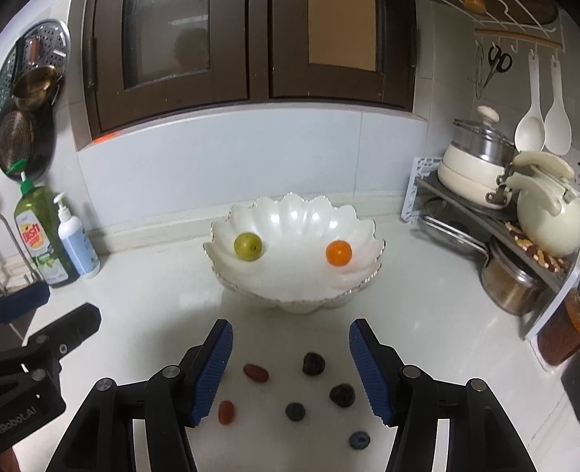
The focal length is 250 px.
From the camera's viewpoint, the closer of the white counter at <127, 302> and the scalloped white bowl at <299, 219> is the white counter.
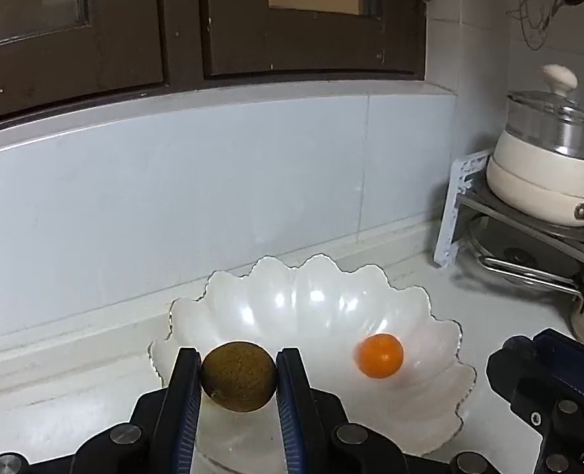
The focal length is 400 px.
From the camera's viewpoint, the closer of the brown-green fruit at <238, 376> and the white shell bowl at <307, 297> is the brown-green fruit.
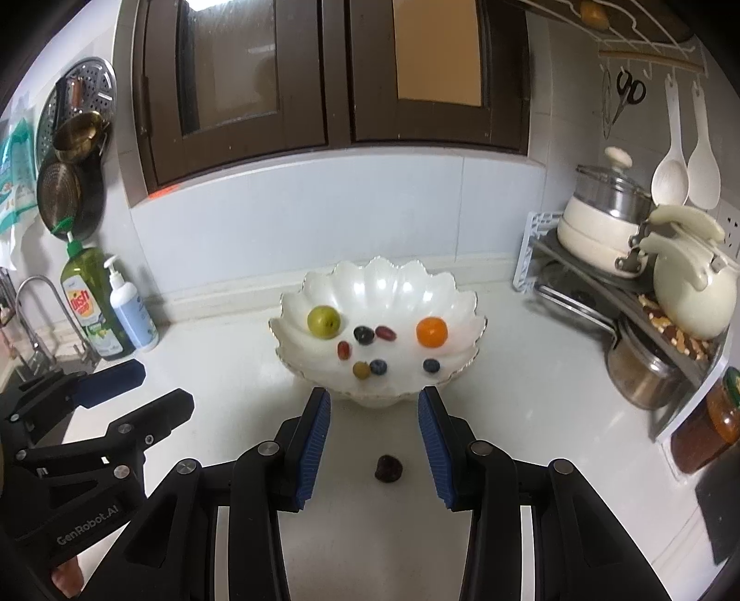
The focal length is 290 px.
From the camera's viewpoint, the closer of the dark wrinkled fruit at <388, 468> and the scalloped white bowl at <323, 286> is the dark wrinkled fruit.
